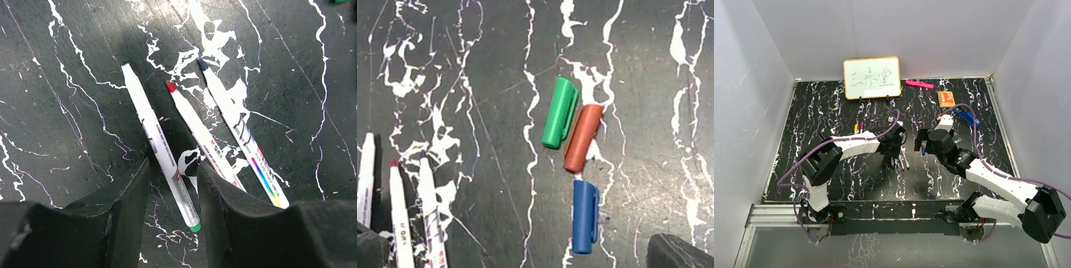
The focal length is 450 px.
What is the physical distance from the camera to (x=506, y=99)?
0.971ft

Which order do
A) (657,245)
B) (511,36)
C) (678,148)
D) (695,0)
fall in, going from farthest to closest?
(511,36) > (695,0) > (678,148) > (657,245)

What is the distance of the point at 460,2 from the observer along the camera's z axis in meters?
0.322

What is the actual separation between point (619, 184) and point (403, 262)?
5.59 inches

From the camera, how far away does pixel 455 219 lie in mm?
284

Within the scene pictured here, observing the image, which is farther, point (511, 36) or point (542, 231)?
point (511, 36)

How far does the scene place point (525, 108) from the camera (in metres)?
0.291

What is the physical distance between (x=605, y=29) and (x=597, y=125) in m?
0.064

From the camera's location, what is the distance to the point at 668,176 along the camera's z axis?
0.854 ft

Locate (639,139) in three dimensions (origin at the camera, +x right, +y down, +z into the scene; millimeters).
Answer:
(62, 4, 270)

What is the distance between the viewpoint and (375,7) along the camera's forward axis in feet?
1.107

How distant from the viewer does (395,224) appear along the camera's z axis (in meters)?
0.283

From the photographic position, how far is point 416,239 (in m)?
0.287

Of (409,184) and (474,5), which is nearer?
(409,184)

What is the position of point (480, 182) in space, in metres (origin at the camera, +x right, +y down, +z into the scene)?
(-0.035, 0.031, 0.286)

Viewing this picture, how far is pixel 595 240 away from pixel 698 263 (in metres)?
0.153

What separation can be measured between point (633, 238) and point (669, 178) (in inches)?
1.60

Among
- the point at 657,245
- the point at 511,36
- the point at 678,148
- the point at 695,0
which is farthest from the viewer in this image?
the point at 511,36

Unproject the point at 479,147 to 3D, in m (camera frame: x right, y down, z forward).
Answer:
(-0.036, 0.009, 0.292)

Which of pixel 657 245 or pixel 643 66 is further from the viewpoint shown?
pixel 643 66

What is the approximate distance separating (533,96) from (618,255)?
0.112 metres

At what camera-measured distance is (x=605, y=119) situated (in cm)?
27.8

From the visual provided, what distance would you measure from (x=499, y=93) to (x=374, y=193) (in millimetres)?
108
